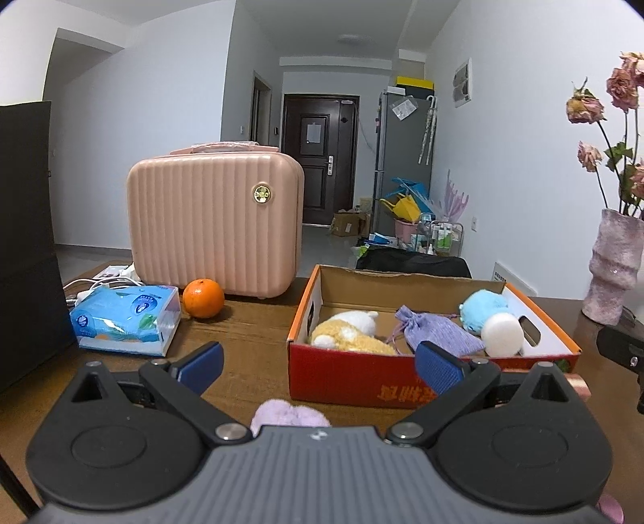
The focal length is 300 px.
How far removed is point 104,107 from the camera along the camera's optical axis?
2.32 metres

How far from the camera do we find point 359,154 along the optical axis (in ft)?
14.62

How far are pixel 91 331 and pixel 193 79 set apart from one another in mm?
2826

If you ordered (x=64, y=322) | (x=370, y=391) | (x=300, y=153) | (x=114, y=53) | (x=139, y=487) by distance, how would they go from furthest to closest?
1. (x=300, y=153)
2. (x=114, y=53)
3. (x=64, y=322)
4. (x=370, y=391)
5. (x=139, y=487)

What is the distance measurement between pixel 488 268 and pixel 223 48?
278.6 centimetres

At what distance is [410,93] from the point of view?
8.543 feet

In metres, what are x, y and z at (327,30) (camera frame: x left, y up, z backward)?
(-0.086, 2.884, -2.796)

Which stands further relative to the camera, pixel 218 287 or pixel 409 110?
pixel 409 110

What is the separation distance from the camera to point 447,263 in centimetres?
116.9

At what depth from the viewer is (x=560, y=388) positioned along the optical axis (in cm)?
7.0

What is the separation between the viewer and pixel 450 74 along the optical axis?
2.05m

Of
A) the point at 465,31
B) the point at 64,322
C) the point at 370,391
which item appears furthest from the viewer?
the point at 465,31

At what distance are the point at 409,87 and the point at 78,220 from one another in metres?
4.10

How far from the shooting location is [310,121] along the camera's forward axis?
434.8 cm

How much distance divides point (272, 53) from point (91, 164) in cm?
278.1

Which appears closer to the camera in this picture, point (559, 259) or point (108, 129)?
point (559, 259)

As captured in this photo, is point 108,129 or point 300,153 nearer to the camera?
point 108,129

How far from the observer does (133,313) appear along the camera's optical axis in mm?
315

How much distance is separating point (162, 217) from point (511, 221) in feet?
4.79

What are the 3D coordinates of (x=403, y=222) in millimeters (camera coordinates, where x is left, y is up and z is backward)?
(-753, 431, -2638)

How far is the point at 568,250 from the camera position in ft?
2.69

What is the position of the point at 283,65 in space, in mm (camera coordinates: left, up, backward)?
(566, 3121, -3807)

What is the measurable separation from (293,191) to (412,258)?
0.91m
